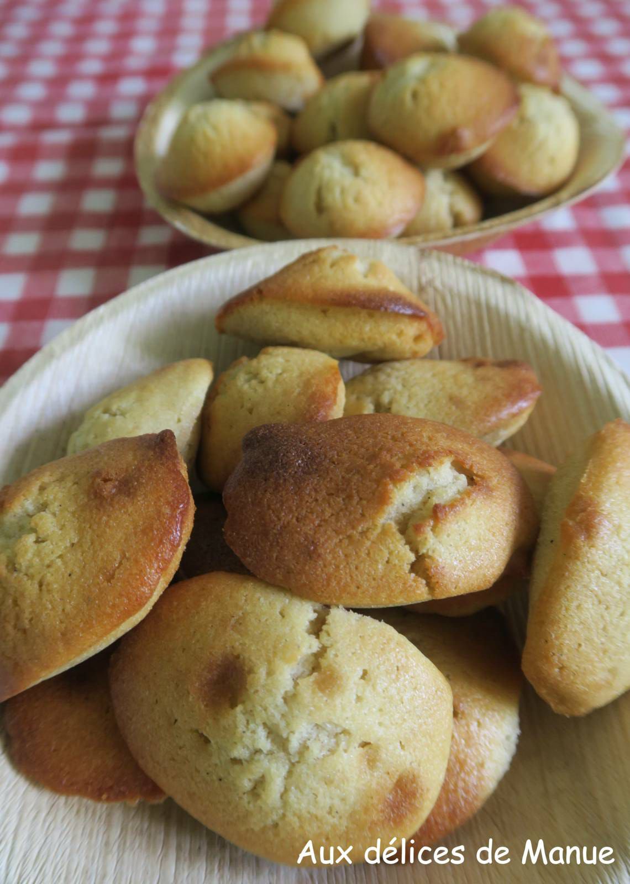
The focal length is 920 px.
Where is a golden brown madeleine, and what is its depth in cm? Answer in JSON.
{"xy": [283, 718], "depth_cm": 16.9}
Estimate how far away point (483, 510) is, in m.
0.19
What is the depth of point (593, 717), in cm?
18.8
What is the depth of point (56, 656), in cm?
17.5
